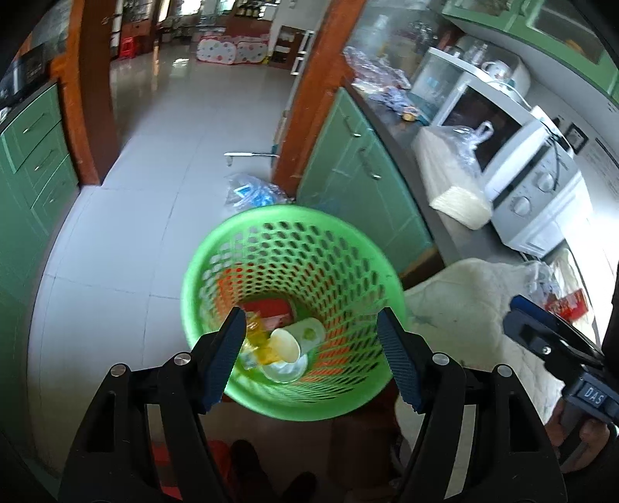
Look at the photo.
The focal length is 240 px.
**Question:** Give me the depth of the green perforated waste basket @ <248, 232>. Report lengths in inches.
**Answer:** roughly 12.0 in

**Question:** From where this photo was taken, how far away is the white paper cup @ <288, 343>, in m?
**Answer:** roughly 0.370 m

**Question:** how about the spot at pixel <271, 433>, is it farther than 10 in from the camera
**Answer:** yes

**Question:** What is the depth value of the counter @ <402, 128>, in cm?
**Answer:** roughly 54.2 cm

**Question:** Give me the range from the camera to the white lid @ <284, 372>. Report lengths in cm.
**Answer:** roughly 40.3 cm

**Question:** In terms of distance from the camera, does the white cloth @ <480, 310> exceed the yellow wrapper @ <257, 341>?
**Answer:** no

